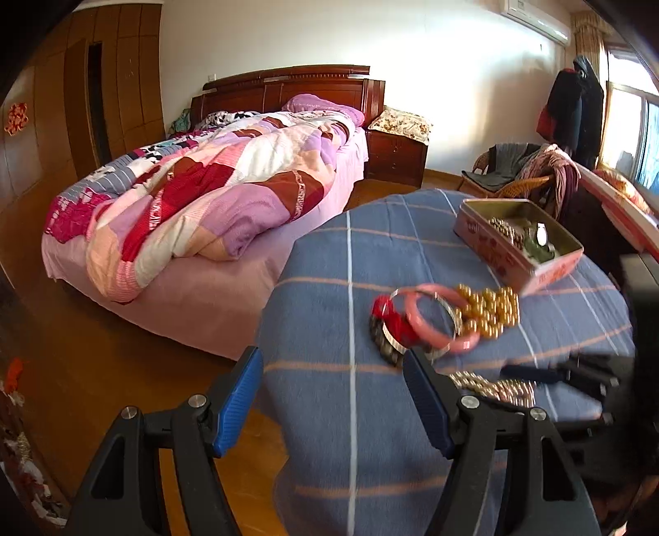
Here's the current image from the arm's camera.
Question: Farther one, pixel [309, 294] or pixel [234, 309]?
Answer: Pixel [234, 309].

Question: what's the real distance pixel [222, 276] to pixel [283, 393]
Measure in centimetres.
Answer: 42.5 centimetres.

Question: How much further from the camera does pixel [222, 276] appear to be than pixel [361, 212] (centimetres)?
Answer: 17.8 centimetres.

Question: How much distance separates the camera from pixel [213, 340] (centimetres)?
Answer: 66.5 centimetres.

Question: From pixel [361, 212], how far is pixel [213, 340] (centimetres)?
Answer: 56.3 centimetres.

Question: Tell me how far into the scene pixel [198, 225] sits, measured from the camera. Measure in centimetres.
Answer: 47.8 centimetres.

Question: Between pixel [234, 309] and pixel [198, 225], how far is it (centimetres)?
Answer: 20.5 centimetres.

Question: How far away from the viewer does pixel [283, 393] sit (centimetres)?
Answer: 16.1 centimetres.

